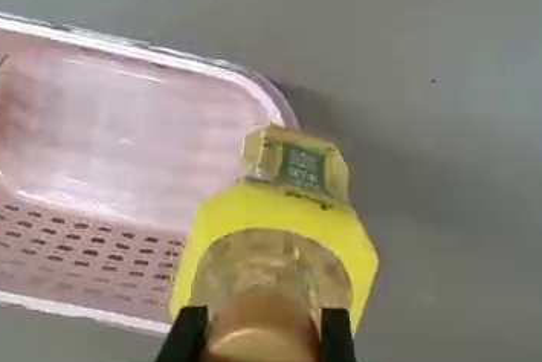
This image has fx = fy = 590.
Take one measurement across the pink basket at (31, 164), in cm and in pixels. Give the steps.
Physical span ~ 19.7 cm
Edges: (28, 307), (88, 33)
Apparent span = sqrt((88 - 28)**2 + (307 - 33)**2) = 280 px
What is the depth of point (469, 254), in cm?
61.1
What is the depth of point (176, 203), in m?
0.575
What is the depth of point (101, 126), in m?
0.559
